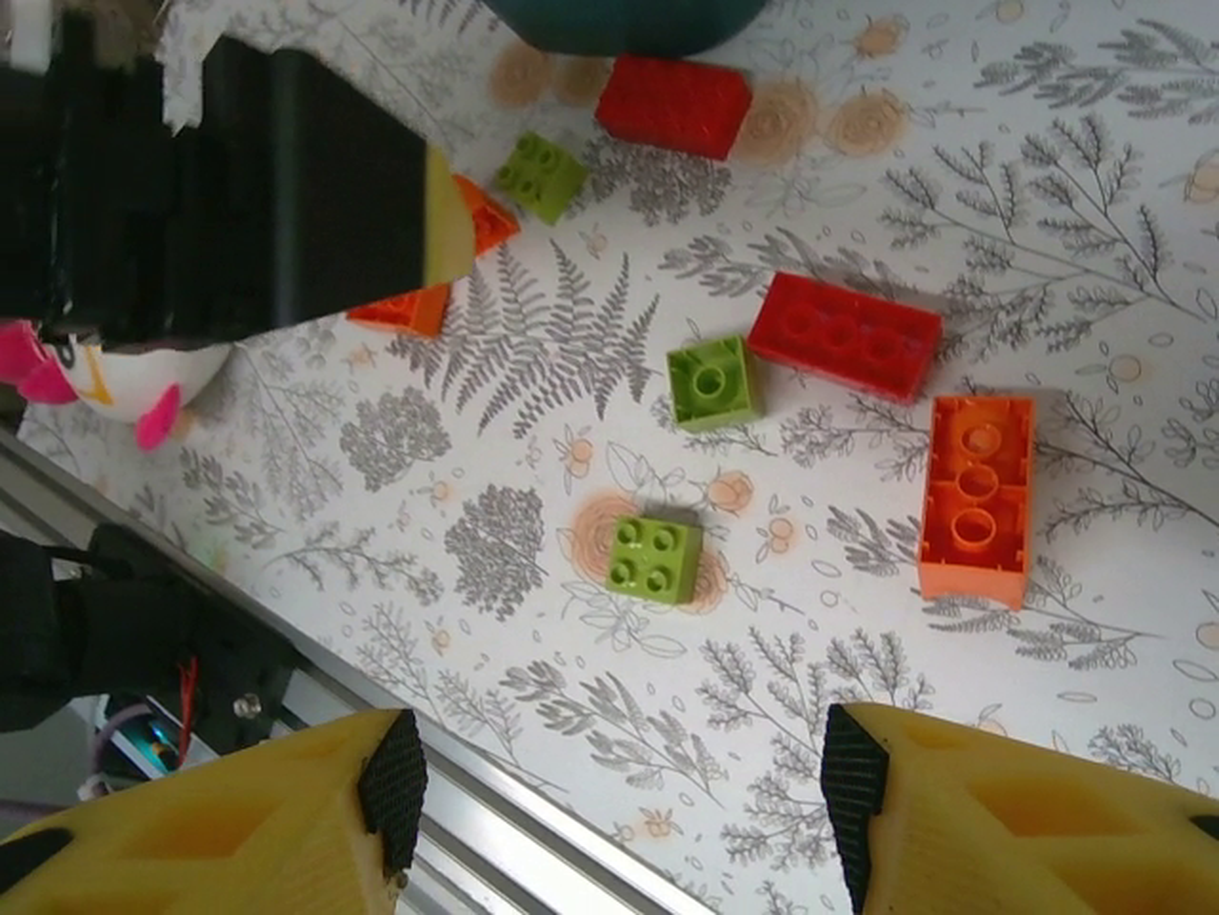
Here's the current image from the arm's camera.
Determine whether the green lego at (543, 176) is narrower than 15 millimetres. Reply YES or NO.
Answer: NO
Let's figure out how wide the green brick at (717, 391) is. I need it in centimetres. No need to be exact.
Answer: 3 centimetres
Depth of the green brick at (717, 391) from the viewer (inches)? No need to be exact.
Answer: 12 inches
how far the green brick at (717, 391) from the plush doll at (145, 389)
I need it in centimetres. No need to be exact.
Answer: 32 centimetres
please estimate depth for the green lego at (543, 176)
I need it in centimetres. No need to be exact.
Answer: 35 centimetres
